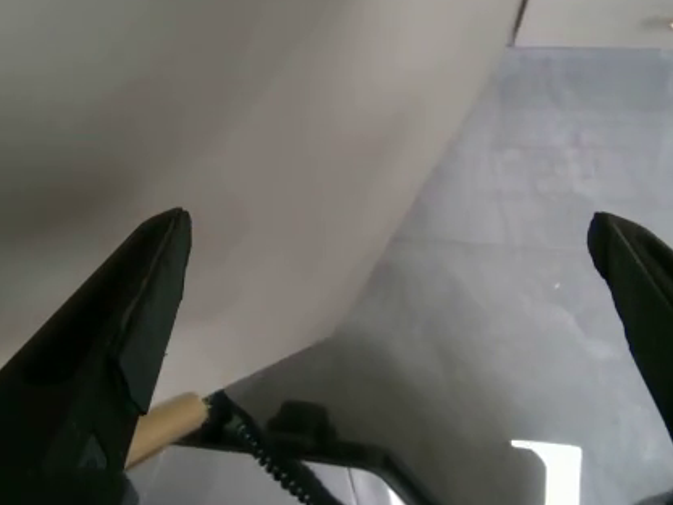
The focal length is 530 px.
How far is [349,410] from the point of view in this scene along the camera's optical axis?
0.714m

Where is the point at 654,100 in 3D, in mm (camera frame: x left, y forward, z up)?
(-405, 650, 194)

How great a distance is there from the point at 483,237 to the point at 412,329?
152 millimetres

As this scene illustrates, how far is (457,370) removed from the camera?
679mm

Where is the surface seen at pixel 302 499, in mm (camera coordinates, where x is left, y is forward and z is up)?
(28, 453, -209)

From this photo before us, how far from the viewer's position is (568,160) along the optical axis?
0.663m

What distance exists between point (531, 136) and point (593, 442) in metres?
0.393

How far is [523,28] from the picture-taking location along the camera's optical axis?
0.544 m

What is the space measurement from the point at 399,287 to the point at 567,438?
279 mm

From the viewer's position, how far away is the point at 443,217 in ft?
2.278

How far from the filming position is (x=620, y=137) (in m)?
0.655

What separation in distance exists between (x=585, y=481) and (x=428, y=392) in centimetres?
21.7

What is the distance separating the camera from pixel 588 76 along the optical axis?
66.2cm

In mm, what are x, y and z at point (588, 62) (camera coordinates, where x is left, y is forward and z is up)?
(-326, 663, 247)

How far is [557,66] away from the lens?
2.192 ft

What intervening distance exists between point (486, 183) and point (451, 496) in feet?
1.344

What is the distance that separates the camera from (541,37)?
56.4 cm

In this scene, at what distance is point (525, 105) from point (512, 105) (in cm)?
1.6
